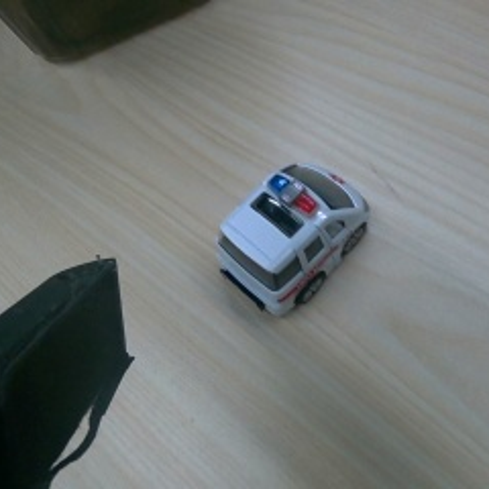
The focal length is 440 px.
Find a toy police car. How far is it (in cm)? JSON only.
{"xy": [292, 237], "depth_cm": 15.7}
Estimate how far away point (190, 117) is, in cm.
23.3
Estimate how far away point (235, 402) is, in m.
0.174
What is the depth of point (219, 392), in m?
0.176
